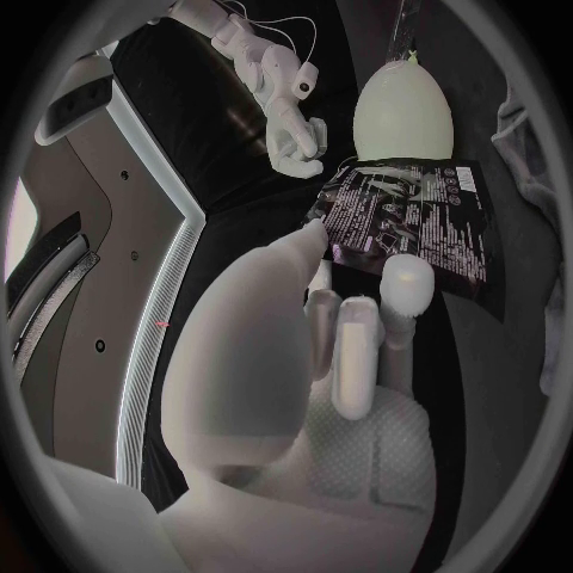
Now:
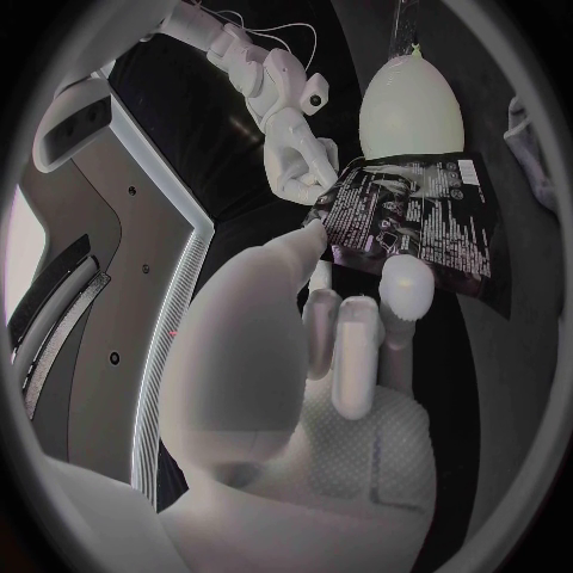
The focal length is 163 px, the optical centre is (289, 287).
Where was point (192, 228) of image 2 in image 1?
[183, 218]
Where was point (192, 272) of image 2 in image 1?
[182, 262]
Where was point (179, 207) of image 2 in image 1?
[171, 195]
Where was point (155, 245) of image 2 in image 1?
[145, 232]
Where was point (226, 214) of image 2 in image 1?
[218, 206]
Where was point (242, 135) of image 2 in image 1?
[239, 128]
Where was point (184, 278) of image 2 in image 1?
[173, 268]
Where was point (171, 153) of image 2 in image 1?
[166, 140]
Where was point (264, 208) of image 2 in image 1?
[256, 202]
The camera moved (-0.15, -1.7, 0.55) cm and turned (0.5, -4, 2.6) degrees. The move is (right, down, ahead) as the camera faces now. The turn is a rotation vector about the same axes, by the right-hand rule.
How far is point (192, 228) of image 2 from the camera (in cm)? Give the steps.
Same point in image 1: (183, 218)
Lens distortion: too large to triangulate
Estimated depth: about 145.1 cm
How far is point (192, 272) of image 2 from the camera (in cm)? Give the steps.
Same point in image 1: (182, 262)
Lens distortion: too large to triangulate
Estimated depth: about 140.3 cm
